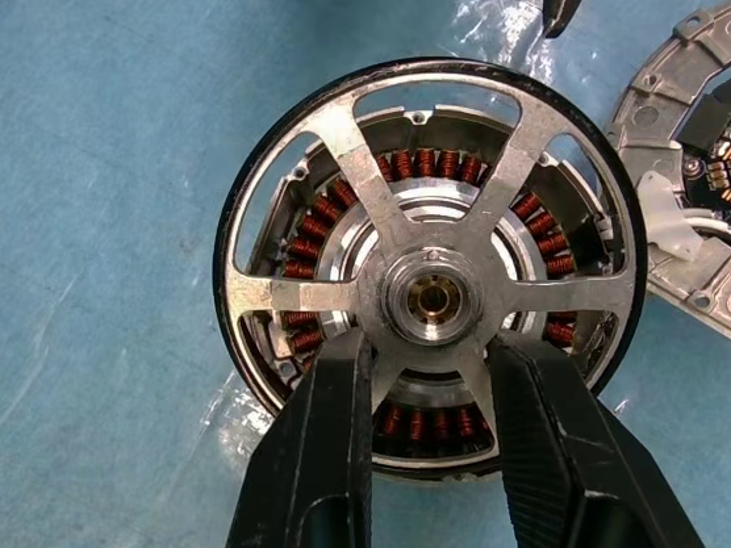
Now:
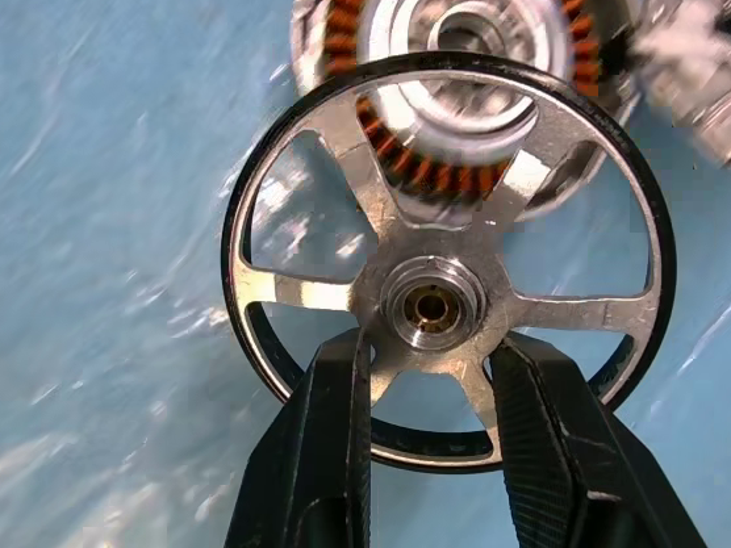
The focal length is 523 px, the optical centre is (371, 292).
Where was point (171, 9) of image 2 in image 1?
[145, 297]
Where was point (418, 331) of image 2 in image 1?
moved
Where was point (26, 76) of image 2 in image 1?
[23, 390]
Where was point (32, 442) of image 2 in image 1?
out of view
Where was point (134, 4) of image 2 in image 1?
[112, 301]
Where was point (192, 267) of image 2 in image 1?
[196, 544]
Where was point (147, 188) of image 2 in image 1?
[143, 472]
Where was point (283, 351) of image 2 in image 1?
on the gripper
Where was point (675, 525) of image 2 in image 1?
on the gripper
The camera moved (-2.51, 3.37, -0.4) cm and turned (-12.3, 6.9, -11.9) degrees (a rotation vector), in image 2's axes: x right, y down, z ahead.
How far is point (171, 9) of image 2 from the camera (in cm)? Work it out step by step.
Same point in image 1: (145, 297)
Lens distortion: small
With the camera's turn undone = (145, 297) rotated by (12.3, -6.9, 11.9) degrees = (74, 122)
Disparity in y = 122 - 9 = 113 px
Pixels from centre = 122 - 292 = -170 px
Depth = (focal length * move down - pixels from centre * move ahead) / disparity = (523 * 3.37 - (-170) * (-0.4)) / 113 = (1762.51 - 68) / 113 = 1694.51 / 113 = 15.0 cm
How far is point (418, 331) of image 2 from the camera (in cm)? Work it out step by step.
Same point in image 1: it moved, so can't triangulate
Depth by eye ~ 9.4 cm
